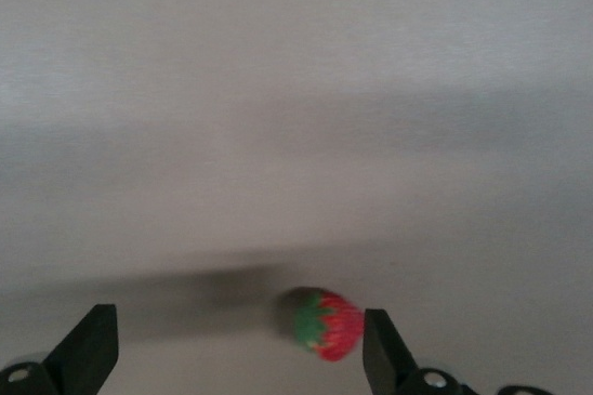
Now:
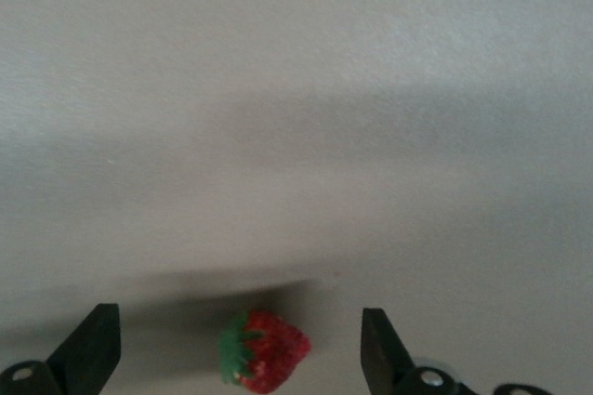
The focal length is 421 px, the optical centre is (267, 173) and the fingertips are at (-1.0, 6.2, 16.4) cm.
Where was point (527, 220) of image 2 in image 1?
[541, 212]
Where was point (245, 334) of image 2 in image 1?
[318, 311]
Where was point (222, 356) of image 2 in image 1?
[298, 326]
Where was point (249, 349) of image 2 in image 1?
[323, 322]
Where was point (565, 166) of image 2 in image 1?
[578, 164]
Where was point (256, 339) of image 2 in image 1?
[327, 315]
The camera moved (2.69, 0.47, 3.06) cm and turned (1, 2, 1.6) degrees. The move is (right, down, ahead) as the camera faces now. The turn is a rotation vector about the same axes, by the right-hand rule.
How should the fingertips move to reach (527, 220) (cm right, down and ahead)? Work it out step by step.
Same point in image 1: (541, 212)
Lens distortion: small
Corrected for the turn = (541, 212) rotated by (-1, -2, -1.6) degrees = (522, 211)
Shift in y = 211 - 220 = -9 px, too small to triangulate
Estimated depth ≈ 18.5 cm
Right of the camera ≈ 11.6 cm
Down from the camera ≈ 2.1 cm
From the fingertips = (right, down, depth) - fingertips = (11.6, 2.1, 18.5) - (-1.0, 6.2, 16.4) = (12.6, -4.1, 2.1) cm
Between the fingers? no
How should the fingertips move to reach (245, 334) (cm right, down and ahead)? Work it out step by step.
Same point in image 1: (318, 311)
Lens distortion: small
Corrected for the turn = (318, 311) rotated by (-1, -2, -1.6) degrees = (307, 317)
Shift in x = 307 - 245 = 62 px
Pixels from centre = 307 - 267 = 40 px
Depth = (focal length * move right - pixels from centre * move ahead) / shift = (421 * 2.69 - 40 * 3.06) / 62 = (1132.49 - 122.4) / 62 = 1010.09 / 62 = 16.3 cm
Right of the camera = (x - centre x) * depth / focal length = (245 - 267) * 16.3 / 421 = -0.9 cm
Down from the camera = (y - centre y) * depth / focal length = (334 - 173) * 16.3 / 421 = 6.2 cm
From the fingertips = (right, down, depth) - fingertips = (-0.9, 6.2, 16.3) - (-1.0, 6.2, 16.4) = (0.1, 0.0, -0.1) cm
Between the fingers? yes
